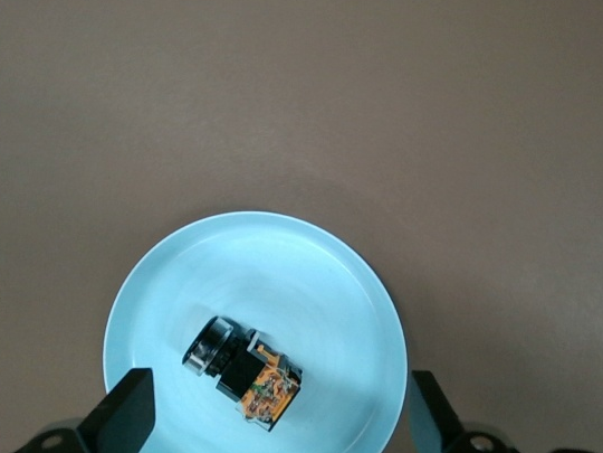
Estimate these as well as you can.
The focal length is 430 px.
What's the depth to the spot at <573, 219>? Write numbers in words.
Ten inches.

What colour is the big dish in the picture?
Light blue.

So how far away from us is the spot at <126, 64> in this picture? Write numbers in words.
Eleven inches.

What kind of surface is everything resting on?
Everything is on a plain, smooth brownish-grey surface.

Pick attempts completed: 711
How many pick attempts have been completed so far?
So far, 711 pick attempts have been completed.

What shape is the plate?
The plate is round.

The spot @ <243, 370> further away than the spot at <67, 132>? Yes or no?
No.

